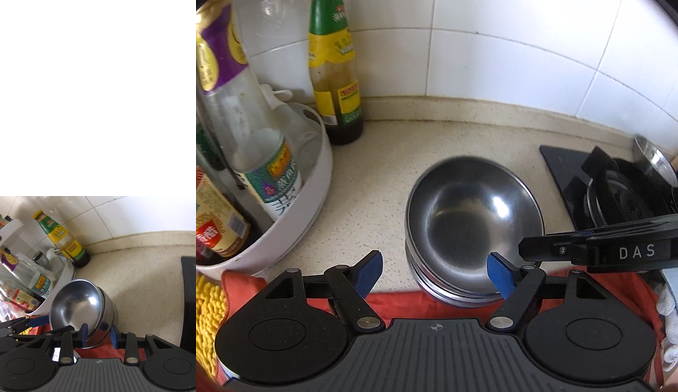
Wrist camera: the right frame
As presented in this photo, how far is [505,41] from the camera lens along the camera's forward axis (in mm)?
276

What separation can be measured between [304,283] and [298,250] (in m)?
0.18

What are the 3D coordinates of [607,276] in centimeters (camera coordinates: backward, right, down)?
(-22.4, 22.4, 9.4)

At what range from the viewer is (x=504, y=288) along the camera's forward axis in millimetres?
111

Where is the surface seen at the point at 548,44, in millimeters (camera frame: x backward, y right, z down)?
(-273, 186, -270)

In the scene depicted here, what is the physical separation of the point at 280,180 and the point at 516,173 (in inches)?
12.41

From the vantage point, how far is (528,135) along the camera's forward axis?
399mm

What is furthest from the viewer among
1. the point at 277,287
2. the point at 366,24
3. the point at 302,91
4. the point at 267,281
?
the point at 302,91

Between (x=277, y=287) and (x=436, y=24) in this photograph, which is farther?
(x=436, y=24)

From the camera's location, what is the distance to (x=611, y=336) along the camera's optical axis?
4.3cm

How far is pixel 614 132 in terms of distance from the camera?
0.41 metres

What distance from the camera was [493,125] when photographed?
40.0 centimetres

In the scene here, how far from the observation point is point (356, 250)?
240mm

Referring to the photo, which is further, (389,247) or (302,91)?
(302,91)

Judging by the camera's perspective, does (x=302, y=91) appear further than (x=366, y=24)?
Yes

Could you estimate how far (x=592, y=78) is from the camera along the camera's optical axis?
1.040 ft

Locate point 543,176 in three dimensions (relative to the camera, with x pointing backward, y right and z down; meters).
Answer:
(-0.339, 0.174, -0.048)

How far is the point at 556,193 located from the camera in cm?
32.0

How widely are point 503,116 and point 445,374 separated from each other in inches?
16.64

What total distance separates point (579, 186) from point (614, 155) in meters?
0.24

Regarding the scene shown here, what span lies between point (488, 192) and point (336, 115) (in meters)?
0.24

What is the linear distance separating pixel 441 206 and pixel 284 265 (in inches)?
7.92

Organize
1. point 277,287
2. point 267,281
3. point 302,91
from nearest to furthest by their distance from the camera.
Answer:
1. point 277,287
2. point 267,281
3. point 302,91
